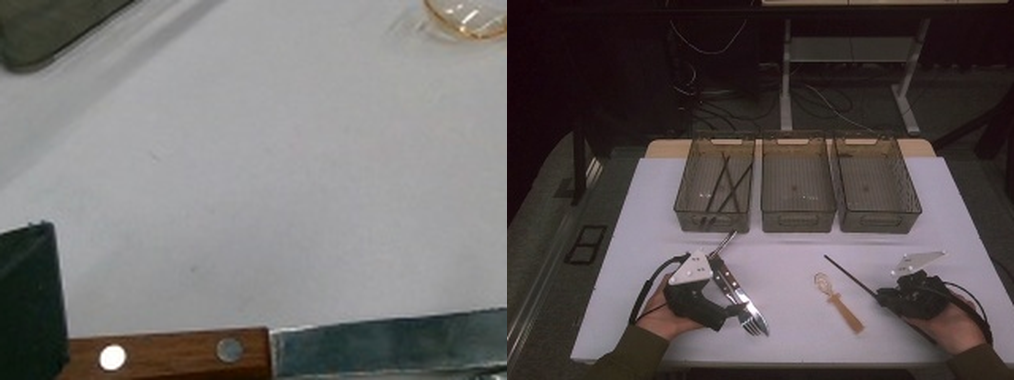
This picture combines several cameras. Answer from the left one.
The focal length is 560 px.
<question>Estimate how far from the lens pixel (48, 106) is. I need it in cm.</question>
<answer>Close to 20.4 cm.</answer>
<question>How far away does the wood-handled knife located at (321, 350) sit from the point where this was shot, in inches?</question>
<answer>The wood-handled knife located at (321, 350) sits about 5.4 in away.</answer>
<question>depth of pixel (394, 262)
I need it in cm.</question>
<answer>Depth: 16.1 cm.</answer>
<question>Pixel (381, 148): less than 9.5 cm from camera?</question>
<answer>no</answer>
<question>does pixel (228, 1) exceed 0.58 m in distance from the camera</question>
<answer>no</answer>
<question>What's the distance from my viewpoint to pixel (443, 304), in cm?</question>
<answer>Close to 15.2 cm.</answer>
